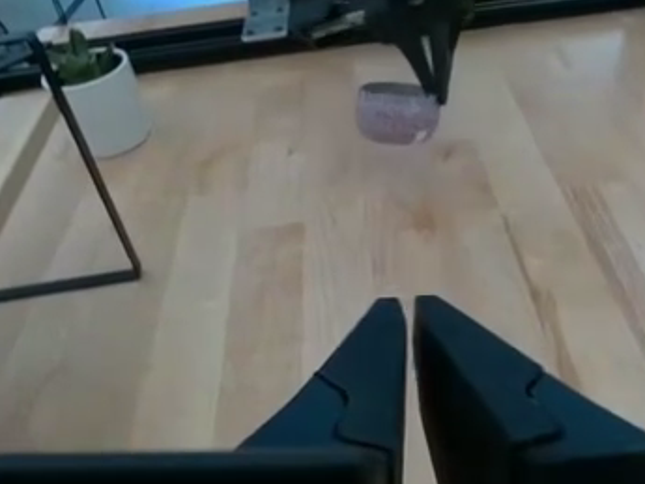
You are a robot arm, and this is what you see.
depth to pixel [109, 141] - 54.0 centimeters
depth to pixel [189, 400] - 34.9 centimeters
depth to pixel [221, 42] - 66.5 centimeters
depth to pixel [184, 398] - 35.1 centimeters
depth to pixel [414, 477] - 29.7 centimeters
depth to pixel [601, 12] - 62.8 centimeters
